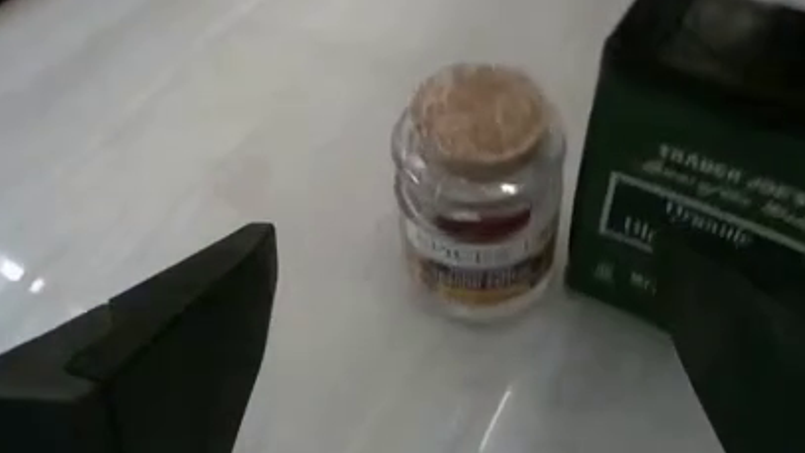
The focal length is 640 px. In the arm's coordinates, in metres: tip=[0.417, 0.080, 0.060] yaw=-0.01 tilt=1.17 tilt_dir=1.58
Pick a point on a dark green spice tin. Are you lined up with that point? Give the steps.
Dark green spice tin: at (770, 151)
Where the gripper would land if it went straight down: (466, 416)
Offset right in the picture ≈ 0.050 m
Offset up in the picture ≈ 0.007 m
Picture right, in the arm's axes = (cos(yaw), sin(yaw)) = (cos(-0.01), sin(-0.01)) = (1.000, -0.010)
Picture up, in the arm's axes = (-sin(yaw), cos(yaw)) = (0.010, 1.000)
Move = offset right × picture right + offset up × picture up = 0.050 × (1.000, -0.010) + 0.007 × (0.010, 1.000) = (0.050, 0.007) m
New position = tip + move = (0.417, 0.080) + (0.050, 0.007) = (0.467, 0.087) m
Length of the move = √(0.050² + 0.007²) = 0.050 m
Lined up (within 0.02 m)? 0.050 ≥ 0.02, so no
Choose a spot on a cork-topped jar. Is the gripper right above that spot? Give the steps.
Cork-topped jar: at (477, 188)
Where the gripper would land if it went straight down: (466, 416)
Offset right in the picture ≈ 0.004 m
Offset up in the picture ≈ 0.023 m
Picture right, in the arm's axes = (cos(yaw), sin(yaw)) = (cos(-0.01), sin(-0.01)) = (1.000, -0.010)
Picture up, in the arm's axes = (-sin(yaw), cos(yaw)) = (0.010, 1.000)
Move = offset right × picture right + offset up × picture up = 0.004 × (1.000, -0.010) + 0.023 × (0.010, 1.000) = (0.004, 0.023) m
New position = tip + move = (0.417, 0.080) + (0.004, 0.023) = (0.421, 0.103) m
Length of the move = √(0.004² + 0.023²) = 0.023 m
Lined up (within 0.02 m)? 0.023 ≥ 0.02, so no
